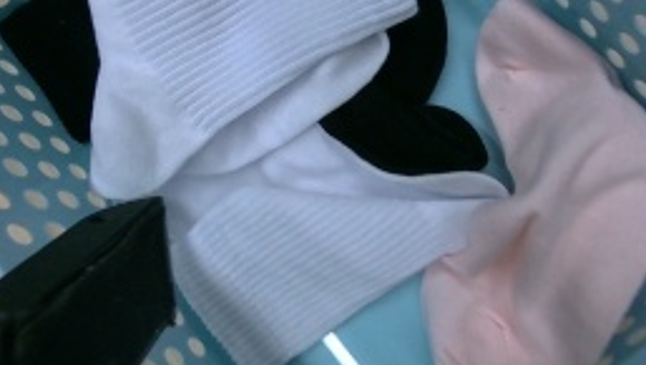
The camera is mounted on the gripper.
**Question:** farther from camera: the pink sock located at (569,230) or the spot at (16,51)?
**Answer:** I'd go with the spot at (16,51).

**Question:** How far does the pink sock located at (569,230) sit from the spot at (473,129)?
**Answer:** Roughly 0.057 m in a straight line.

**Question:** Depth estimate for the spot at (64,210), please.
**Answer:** Close to 0.219 m.

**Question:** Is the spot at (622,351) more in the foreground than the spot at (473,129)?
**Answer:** Yes.

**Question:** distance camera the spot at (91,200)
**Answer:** Depth: 0.236 m.

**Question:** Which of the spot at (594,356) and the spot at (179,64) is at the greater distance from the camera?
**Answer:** My answer is the spot at (179,64).

